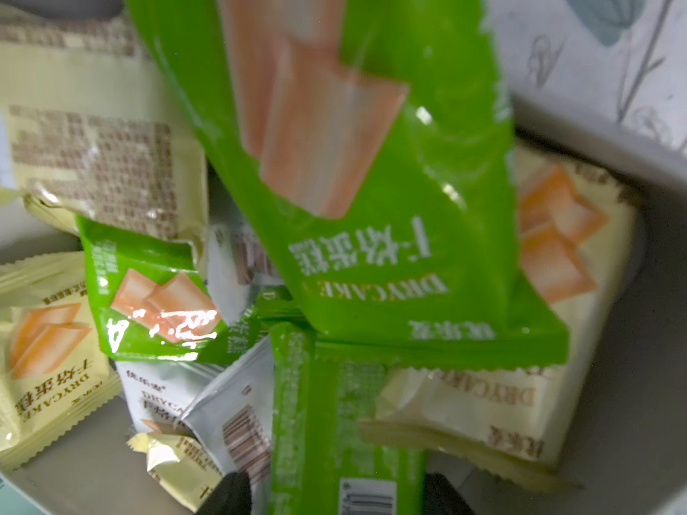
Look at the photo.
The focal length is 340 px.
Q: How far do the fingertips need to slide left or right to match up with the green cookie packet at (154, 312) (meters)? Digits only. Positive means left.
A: 0.060
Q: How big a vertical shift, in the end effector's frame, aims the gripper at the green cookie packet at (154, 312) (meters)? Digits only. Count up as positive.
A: 0.034
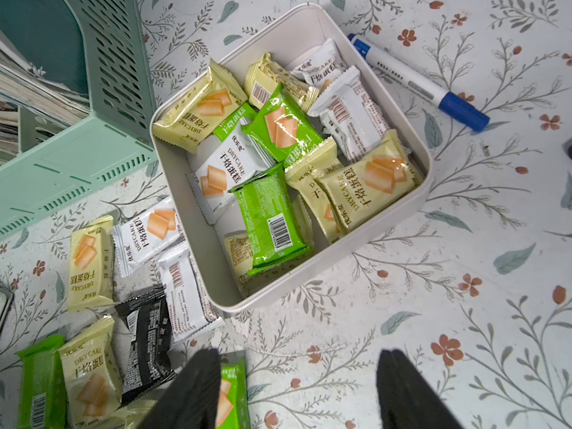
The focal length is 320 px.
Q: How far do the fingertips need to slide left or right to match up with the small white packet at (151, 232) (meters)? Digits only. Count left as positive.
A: 0.148
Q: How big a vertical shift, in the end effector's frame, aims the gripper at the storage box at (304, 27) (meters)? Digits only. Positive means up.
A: 0.074
